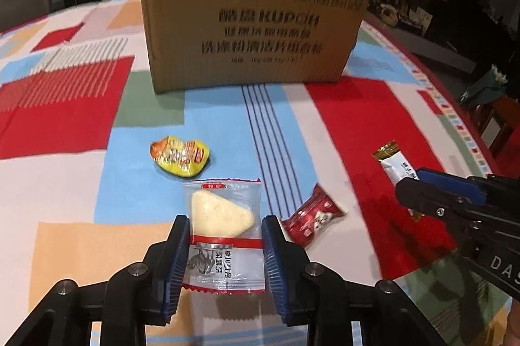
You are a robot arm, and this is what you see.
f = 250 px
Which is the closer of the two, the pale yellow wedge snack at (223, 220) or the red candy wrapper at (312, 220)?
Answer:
The pale yellow wedge snack
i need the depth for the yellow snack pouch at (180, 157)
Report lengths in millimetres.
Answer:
About 193 mm
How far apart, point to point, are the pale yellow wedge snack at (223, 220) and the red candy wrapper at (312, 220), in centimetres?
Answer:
About 7.6 cm
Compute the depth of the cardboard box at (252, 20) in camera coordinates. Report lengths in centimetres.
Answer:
About 20.8 cm
